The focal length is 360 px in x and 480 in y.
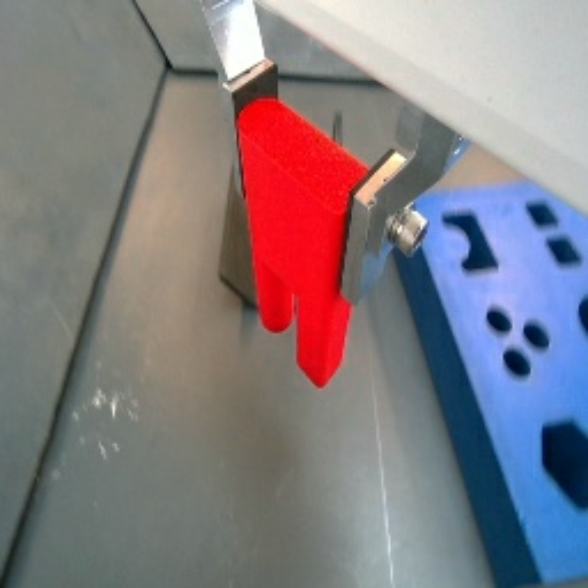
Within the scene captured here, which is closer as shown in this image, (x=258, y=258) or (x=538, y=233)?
(x=258, y=258)

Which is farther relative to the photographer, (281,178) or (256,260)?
(256,260)

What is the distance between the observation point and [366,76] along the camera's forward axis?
489 mm

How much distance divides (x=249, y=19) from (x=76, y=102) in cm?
32.3

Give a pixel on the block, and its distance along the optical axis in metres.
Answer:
[297, 203], 0.123 metres

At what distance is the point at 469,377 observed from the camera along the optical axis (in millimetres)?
245

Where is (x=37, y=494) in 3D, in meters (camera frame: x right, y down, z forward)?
(-0.178, 0.108, 0.252)

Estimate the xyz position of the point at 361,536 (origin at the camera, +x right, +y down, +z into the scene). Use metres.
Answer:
(0.051, 0.125, 0.244)

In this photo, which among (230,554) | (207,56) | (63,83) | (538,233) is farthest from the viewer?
(207,56)

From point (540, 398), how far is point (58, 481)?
340 mm

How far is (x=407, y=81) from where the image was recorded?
0.238ft

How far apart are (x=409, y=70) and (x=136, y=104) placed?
17.33 inches

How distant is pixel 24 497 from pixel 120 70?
359 mm

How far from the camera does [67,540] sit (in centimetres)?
24.0

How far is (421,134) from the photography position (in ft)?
0.301

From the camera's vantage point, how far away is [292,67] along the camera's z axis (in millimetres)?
489

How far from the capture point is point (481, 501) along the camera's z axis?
0.788 ft

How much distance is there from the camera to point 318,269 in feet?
0.439
